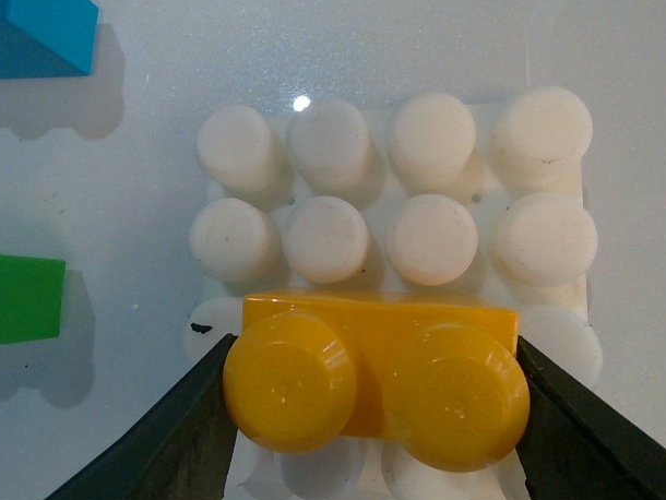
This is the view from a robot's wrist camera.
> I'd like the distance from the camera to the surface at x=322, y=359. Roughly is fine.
Roughly 8 centimetres.
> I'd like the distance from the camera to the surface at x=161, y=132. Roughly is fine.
Roughly 18 centimetres.
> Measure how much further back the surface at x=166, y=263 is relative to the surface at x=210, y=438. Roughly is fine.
Roughly 9 centimetres.
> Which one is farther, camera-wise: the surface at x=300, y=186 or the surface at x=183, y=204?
The surface at x=183, y=204.
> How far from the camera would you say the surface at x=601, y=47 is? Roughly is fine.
Roughly 15 centimetres.
